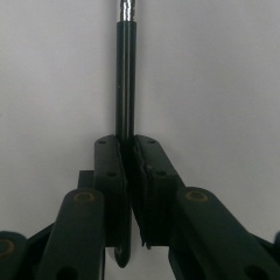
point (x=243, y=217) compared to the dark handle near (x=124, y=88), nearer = dark handle near (x=124, y=88)
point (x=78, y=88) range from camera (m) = 0.105
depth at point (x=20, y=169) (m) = 0.107
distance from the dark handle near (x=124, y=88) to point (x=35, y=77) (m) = 0.038
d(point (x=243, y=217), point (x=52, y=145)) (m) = 0.093
